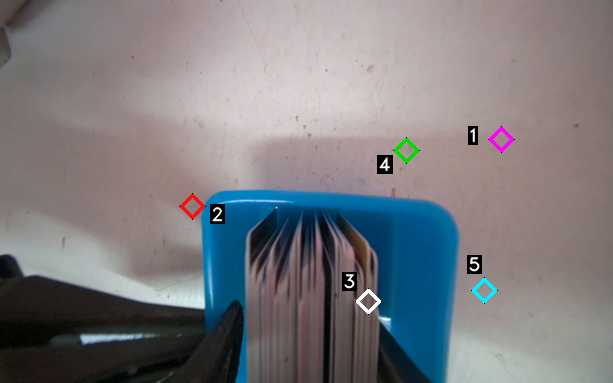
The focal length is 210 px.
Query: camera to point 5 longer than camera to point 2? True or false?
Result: false
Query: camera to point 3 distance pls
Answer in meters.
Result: about 0.063 meters
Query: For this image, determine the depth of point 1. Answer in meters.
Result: about 0.096 meters
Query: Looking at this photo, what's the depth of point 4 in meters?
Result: about 0.105 meters
